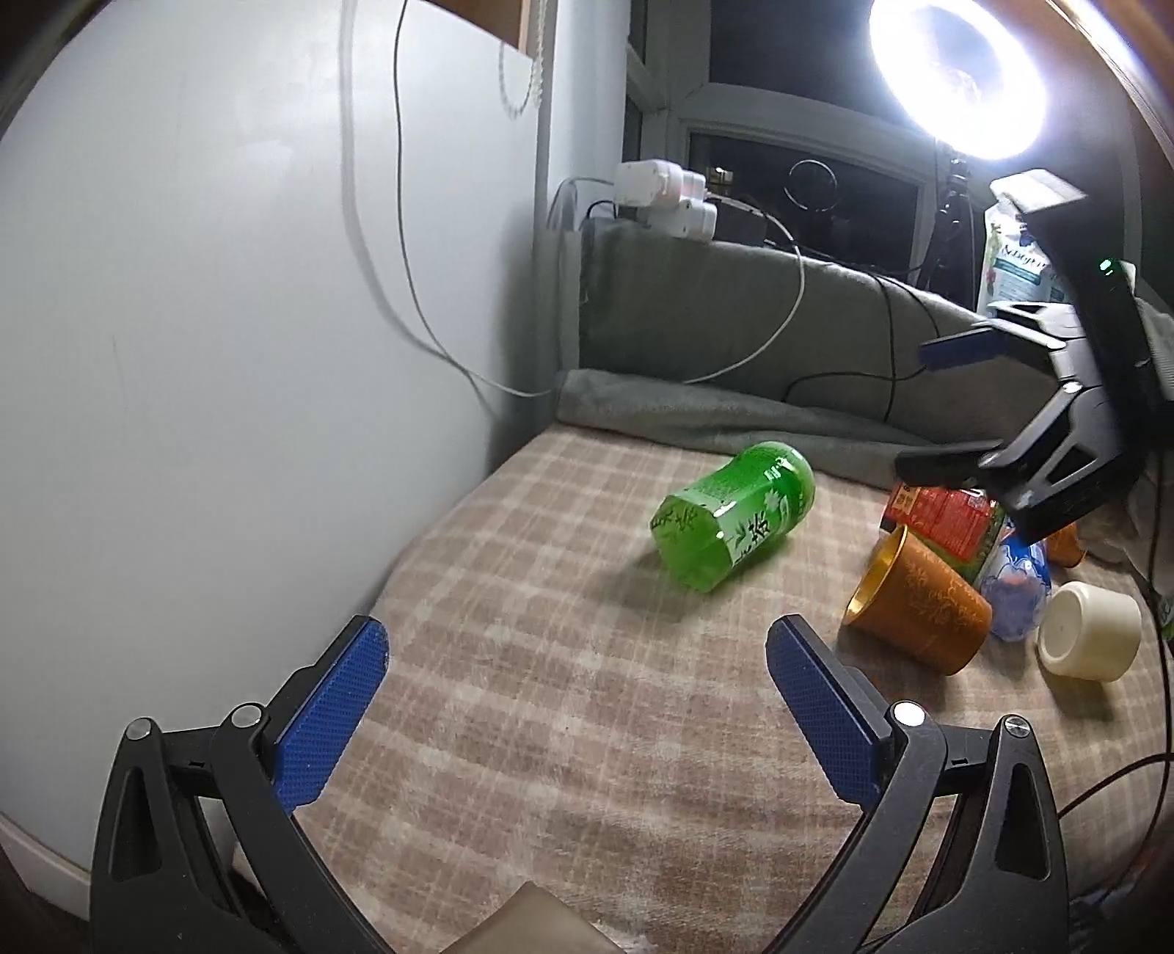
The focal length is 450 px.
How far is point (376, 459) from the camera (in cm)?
29.5
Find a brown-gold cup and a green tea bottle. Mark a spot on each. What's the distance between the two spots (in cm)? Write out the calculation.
Brown-gold cup: pixel (910, 601), depth ≈ 19.4 cm
Green tea bottle: pixel (711, 525), depth ≈ 23.9 cm
Gap in the image plane ≈ 11.8 cm
Depth gap = 23.9 − 19.4 = 4.5 cm
Straight-line distance = √(gap in the image plane² + depth gap²) = √(11.8² + 4.5²) = 12.6 cm
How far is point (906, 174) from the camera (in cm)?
70.3
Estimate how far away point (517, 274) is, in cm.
42.0
